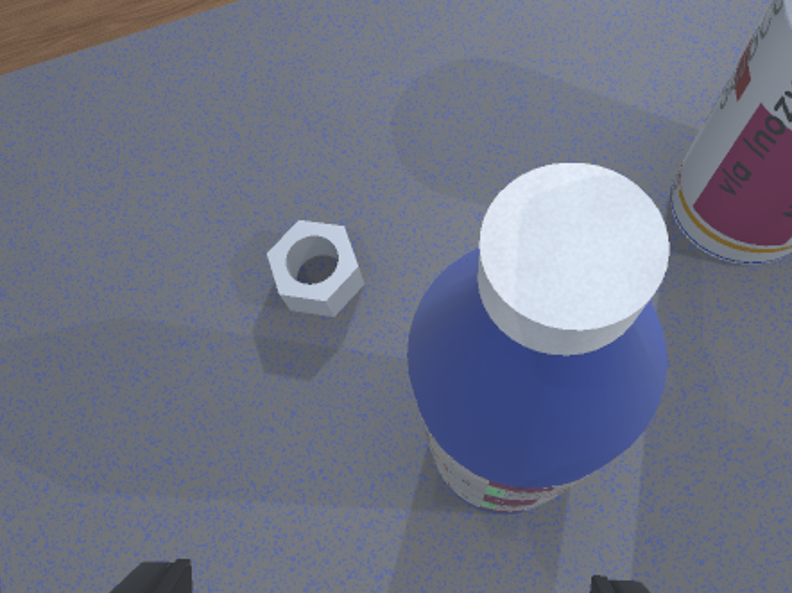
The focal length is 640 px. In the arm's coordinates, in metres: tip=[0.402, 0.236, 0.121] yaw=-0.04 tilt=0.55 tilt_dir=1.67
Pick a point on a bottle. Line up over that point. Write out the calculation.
Bottle: pixel (550, 298)
Where the gripper would land: (434, 569)
Error right in the image ≈ 0.025 m
Error up in the image ≈ 0.045 m
Image right, in the arm's axes = (cos(yaw), sin(yaw)) = (cos(-0.04), sin(-0.04)) = (0.999, -0.040)
Image up, in the arm's axes = (-sin(yaw), cos(yaw)) = (0.040, 0.999)
Move = error right * image right + error up * image up = 0.025 * (0.999, -0.040) + 0.045 * (0.040, 0.999) = (0.027, 0.044) m
Target = tip + move = (0.402, 0.236) + (0.027, 0.044) = (0.429, 0.280) m
Distance to move = sqrt(0.027^2 + 0.044^2) = 0.052 m
Lined up before the move (within 0.02 m)? 0.052 >= 0.02, so no
